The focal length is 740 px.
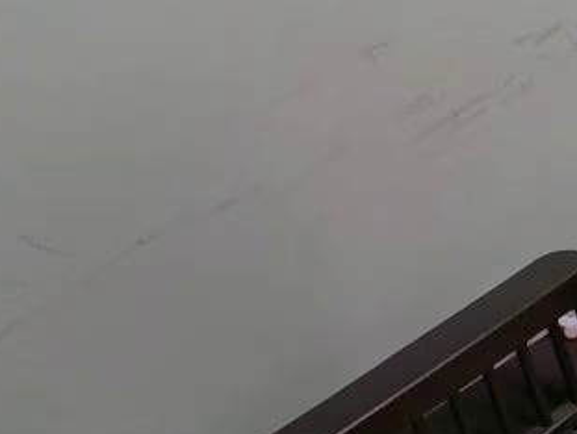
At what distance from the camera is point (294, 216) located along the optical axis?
483 millimetres

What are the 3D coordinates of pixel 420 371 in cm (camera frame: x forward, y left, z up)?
(39.2, -6.9, -8.2)

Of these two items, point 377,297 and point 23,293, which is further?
point 377,297

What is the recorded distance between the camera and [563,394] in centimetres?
43.3

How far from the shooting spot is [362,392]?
15.98 inches

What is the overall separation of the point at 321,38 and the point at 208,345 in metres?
0.211

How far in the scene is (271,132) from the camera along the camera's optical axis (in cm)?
46.0

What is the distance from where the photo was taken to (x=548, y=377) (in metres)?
0.434

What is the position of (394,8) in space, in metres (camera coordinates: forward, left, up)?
(0.468, -0.067, 0.133)

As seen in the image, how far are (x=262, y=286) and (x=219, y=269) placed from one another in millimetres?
33

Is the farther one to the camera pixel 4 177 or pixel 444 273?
pixel 444 273

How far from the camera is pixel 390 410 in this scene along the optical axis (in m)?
0.385

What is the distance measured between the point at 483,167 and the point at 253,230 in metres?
0.177

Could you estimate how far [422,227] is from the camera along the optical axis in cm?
52.5

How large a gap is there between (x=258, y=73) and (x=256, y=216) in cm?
9.1

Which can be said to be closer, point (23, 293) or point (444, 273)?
point (23, 293)

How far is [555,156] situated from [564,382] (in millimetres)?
193

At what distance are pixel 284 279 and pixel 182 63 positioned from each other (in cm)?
15.9

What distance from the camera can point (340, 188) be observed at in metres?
0.491

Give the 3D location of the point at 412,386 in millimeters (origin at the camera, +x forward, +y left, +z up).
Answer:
(384, -64, -88)

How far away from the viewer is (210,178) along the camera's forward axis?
0.453 meters
